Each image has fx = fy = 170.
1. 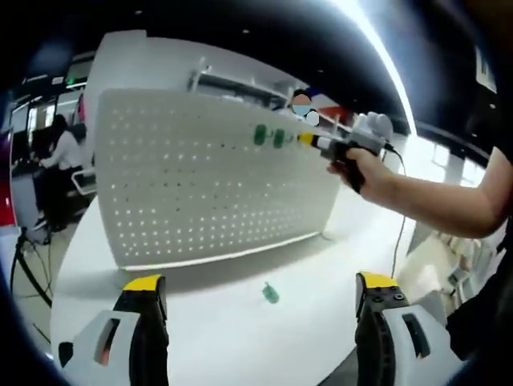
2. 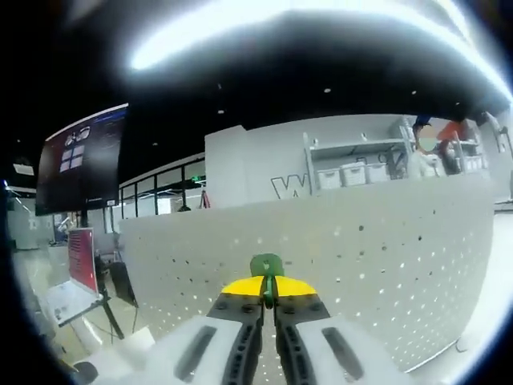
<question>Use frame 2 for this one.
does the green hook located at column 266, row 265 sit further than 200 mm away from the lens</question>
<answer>No.</answer>
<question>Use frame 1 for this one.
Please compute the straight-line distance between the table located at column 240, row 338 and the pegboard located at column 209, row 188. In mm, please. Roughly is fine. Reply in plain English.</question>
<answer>In the real scene, the table located at column 240, row 338 and the pegboard located at column 209, row 188 are separated by 294 mm, point to point.</answer>
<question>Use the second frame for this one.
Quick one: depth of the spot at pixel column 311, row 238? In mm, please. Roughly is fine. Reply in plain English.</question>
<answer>Measured from the camera, the spot at pixel column 311, row 238 is 156 mm away.</answer>
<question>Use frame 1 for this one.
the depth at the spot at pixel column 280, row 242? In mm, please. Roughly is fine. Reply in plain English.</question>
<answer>The spot at pixel column 280, row 242 sits 530 mm from the camera.</answer>
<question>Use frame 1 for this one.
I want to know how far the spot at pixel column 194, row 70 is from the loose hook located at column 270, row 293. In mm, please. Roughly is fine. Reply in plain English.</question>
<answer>In the real scene, the spot at pixel column 194, row 70 and the loose hook located at column 270, row 293 are separated by 2949 mm, point to point.</answer>
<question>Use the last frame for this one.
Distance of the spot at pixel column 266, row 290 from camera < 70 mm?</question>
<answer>No.</answer>
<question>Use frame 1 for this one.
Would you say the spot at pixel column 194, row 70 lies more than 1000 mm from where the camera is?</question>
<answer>Yes.</answer>
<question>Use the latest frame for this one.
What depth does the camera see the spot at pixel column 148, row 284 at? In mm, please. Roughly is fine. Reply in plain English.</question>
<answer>From the lens, the spot at pixel column 148, row 284 is about 211 mm away.</answer>
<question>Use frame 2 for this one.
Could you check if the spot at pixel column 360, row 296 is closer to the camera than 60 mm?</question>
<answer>No.</answer>
